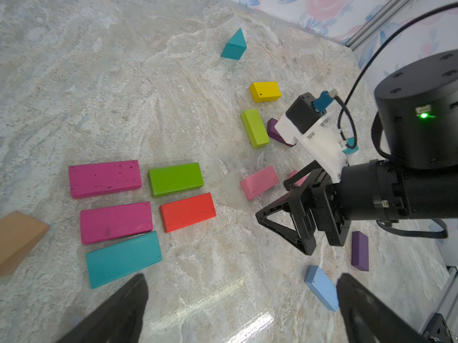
The side offset from the fingertips to the green brick near column 171, row 179 works out to 0.084 m to the left.
In the gripper's forward direction, the gap from the tips to the green brick near column 171, row 179 measures 0.141 m.
